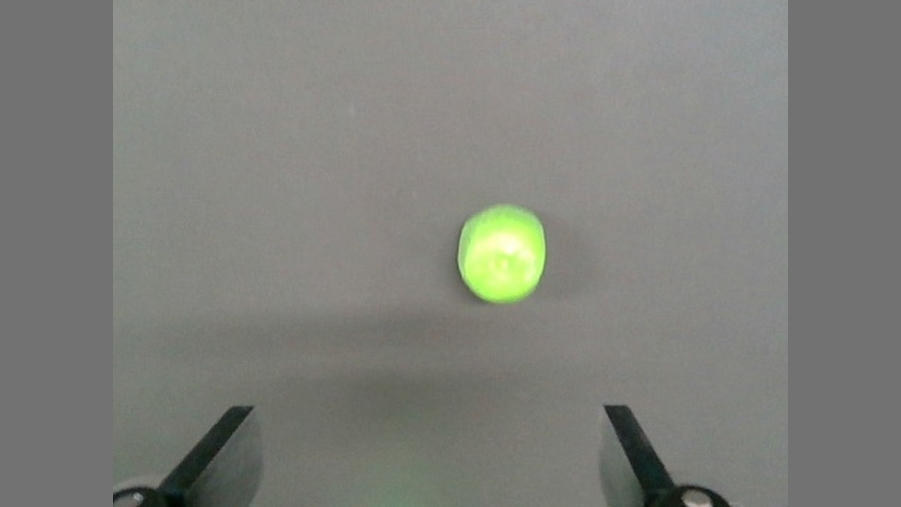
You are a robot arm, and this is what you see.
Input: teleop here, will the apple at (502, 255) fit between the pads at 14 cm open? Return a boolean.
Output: true
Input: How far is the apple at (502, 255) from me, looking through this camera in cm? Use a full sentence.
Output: The z-distance from the camera to the apple at (502, 255) is 42.1 cm.
